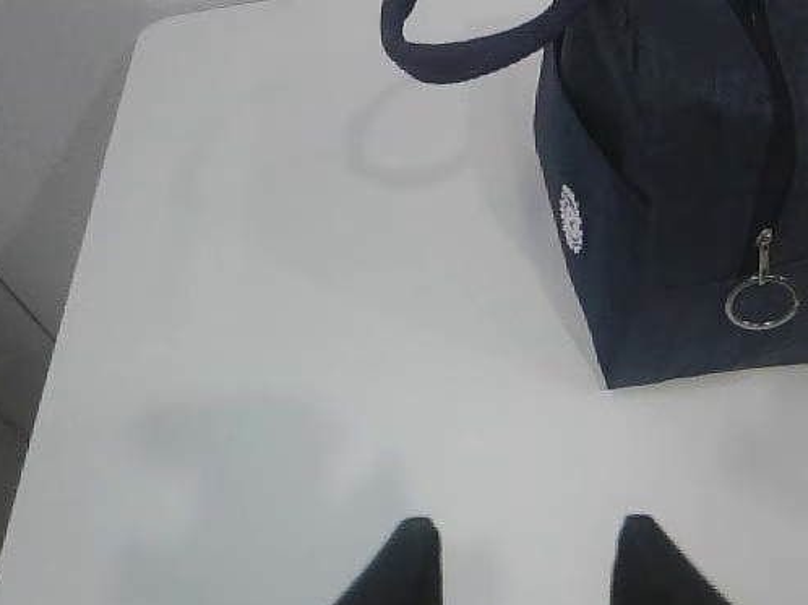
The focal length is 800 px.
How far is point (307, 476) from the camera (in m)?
0.418
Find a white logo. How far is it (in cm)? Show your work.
Location: (570, 216)
Edge pixels: (567, 185), (574, 254)
Size in pixels = √((574 − 567)² + (254 − 185)²) = 69 px
Actual size ≈ 3.7 cm
Distance = focal length × actual size ÷ size in pixels = 800 × 3.7 ÷ 69 = 42.9 cm
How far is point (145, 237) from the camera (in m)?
0.546
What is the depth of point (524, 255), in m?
0.496
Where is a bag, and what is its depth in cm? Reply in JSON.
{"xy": [704, 146], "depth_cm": 32.2}
